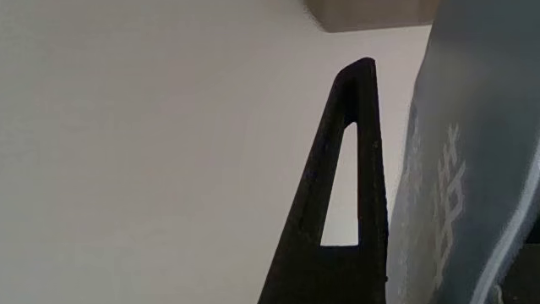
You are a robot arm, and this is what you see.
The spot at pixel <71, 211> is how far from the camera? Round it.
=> 35 cm
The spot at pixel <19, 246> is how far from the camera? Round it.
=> 37 cm
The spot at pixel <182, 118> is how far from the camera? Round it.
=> 29 cm
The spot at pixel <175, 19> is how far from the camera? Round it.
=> 23 cm
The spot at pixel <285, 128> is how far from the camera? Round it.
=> 31 cm
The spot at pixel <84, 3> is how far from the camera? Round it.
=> 22 cm
